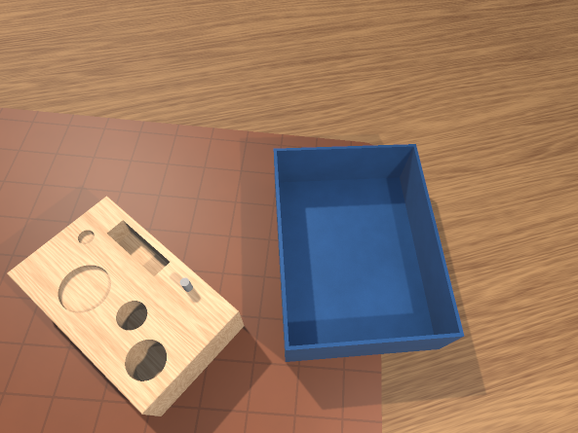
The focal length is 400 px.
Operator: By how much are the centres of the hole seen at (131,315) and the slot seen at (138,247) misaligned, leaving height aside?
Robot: 5.7 cm
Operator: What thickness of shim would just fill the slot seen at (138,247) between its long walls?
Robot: 1.7 cm
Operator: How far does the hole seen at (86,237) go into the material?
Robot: 0.4 cm
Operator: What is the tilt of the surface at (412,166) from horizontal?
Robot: 90 degrees
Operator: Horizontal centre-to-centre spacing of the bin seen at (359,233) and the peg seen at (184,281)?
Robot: 14.7 cm
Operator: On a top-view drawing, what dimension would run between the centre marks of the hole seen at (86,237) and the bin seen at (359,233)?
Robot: 22.8 cm
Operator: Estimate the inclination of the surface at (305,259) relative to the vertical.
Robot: 90 degrees
